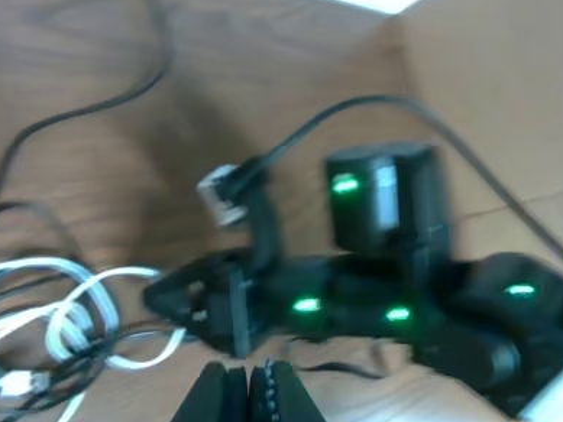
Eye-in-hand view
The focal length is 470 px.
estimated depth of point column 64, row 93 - 407 millimetres
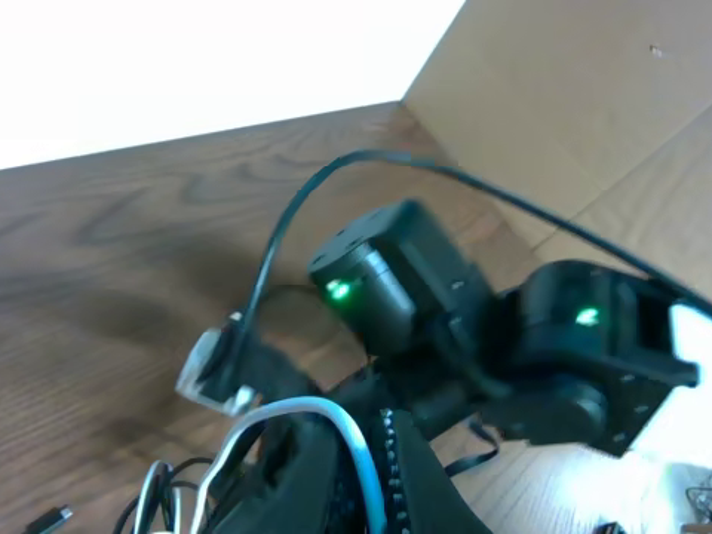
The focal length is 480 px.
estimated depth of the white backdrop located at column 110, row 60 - 483 millimetres
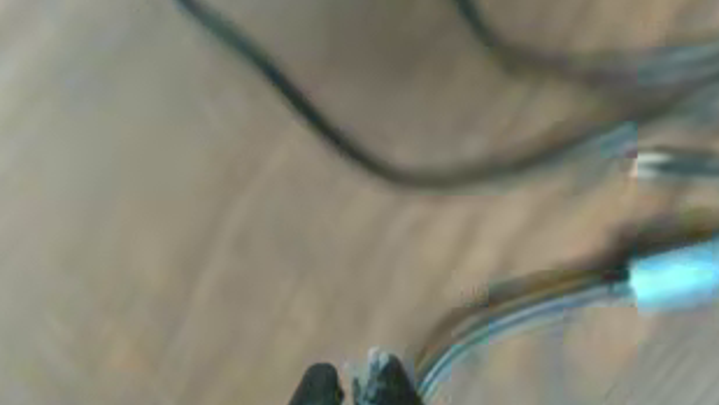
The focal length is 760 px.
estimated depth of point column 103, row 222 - 281 millimetres
